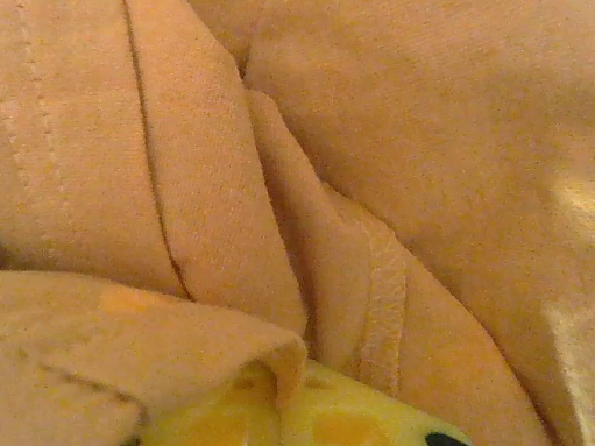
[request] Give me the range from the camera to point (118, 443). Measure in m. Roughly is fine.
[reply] 0.06 m
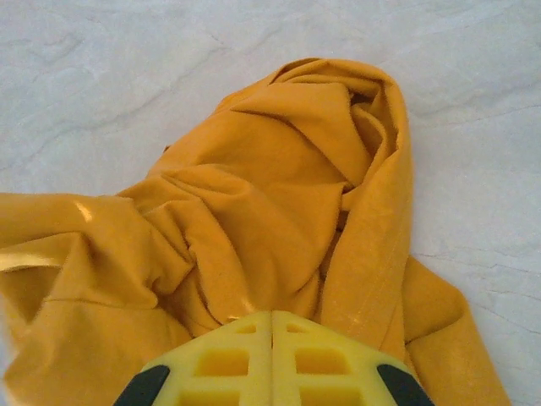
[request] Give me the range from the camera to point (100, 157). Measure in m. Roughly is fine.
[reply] 0.36 m
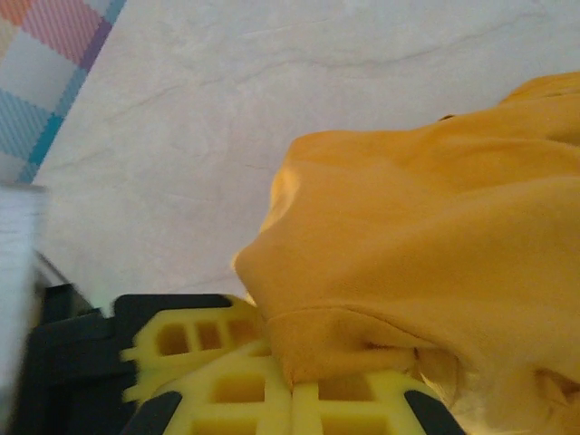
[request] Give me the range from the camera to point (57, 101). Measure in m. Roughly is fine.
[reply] 0.57 m
